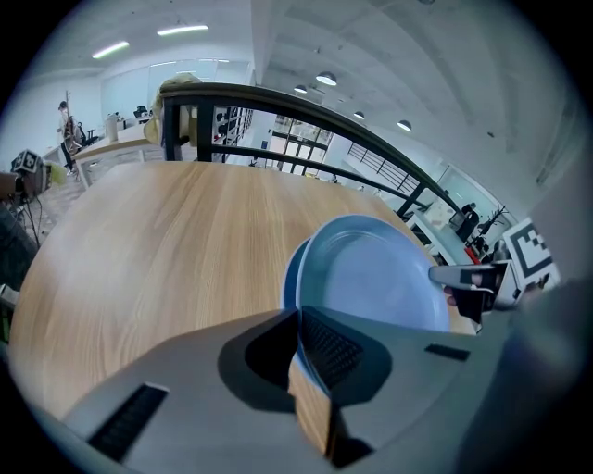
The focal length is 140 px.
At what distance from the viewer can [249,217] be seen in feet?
0.870

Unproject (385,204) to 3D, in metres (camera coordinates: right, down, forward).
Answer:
(0.451, -0.174, 0.623)

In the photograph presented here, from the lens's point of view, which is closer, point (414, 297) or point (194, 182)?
point (414, 297)

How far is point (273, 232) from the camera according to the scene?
0.840ft

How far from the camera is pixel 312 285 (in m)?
0.139

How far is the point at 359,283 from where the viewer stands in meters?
0.154

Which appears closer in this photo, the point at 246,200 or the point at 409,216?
the point at 246,200

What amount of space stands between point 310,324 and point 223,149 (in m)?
0.637

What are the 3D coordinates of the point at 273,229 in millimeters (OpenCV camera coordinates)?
(-44, -18, 262)

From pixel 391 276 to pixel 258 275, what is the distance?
18.6cm

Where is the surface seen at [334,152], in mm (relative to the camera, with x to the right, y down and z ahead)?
(1881, -4248, 6079)

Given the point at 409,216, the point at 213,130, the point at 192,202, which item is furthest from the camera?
the point at 409,216

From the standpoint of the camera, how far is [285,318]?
0.088m

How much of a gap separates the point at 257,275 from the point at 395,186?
617.3 cm

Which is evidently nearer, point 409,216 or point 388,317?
point 388,317

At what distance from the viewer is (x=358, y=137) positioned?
506 millimetres

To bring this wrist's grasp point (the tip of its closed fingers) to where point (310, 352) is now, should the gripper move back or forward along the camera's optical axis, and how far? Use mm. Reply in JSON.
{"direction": "back", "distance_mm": 23}

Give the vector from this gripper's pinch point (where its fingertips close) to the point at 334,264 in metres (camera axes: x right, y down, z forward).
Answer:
(0.036, -0.024, 0.045)

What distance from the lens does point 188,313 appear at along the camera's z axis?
0.414 feet

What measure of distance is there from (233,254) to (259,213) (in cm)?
11.4

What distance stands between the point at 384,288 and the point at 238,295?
18.8 cm

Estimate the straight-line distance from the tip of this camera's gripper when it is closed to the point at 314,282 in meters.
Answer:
0.033

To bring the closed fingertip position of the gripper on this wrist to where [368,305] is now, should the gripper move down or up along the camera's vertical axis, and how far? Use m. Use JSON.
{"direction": "down", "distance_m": 0.026}

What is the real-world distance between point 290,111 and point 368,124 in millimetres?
7303

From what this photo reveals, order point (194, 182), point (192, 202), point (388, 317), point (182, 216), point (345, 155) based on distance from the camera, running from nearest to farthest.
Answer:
point (388, 317) < point (182, 216) < point (192, 202) < point (194, 182) < point (345, 155)

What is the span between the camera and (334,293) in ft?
0.475

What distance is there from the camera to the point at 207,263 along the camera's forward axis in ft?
0.576
